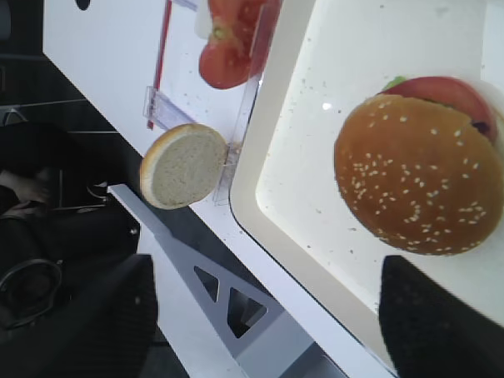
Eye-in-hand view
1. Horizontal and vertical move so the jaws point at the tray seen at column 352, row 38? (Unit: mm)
right by 59 millimeters, then up by 58 millimeters
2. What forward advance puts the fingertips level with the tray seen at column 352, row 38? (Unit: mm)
around 195 millimeters
